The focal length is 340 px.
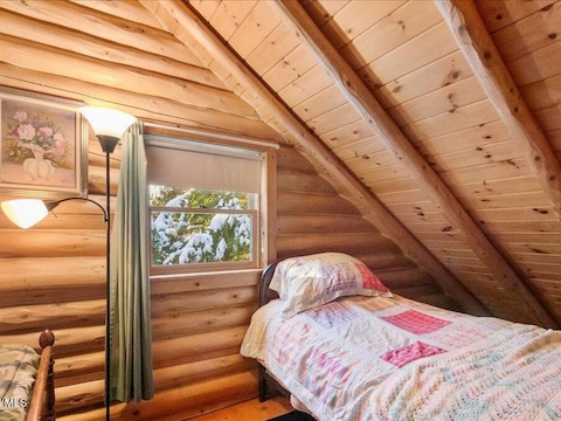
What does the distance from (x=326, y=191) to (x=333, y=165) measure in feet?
1.48

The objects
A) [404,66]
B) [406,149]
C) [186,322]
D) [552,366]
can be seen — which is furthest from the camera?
[186,322]

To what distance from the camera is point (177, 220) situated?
2.54 m

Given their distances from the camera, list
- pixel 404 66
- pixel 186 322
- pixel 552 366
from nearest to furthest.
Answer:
pixel 552 366 < pixel 404 66 < pixel 186 322

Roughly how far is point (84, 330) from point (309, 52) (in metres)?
2.05

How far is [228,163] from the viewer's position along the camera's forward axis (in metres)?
2.62

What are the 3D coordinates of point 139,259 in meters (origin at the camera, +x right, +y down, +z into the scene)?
(-0.85, 0.29, 2.11)

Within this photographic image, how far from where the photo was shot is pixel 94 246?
6.98 feet

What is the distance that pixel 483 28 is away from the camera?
4.35 ft

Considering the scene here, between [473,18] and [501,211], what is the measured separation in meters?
1.35

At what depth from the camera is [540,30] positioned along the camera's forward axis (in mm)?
1253

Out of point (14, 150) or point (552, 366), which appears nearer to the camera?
point (552, 366)

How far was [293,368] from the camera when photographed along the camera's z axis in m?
1.81

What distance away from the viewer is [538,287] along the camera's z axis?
8.64 ft

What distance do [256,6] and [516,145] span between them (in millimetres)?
1542

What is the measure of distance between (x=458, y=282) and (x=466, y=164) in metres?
1.82

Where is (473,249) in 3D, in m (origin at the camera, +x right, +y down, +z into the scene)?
(1.50, 0.30, 2.51)

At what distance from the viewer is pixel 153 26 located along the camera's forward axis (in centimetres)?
228

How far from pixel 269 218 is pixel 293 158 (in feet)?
1.85

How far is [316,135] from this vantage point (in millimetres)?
2542

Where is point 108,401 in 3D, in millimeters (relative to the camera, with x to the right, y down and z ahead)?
(-900, 1005, 1838)

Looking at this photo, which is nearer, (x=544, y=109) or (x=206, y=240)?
(x=544, y=109)

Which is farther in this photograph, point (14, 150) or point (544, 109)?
point (14, 150)
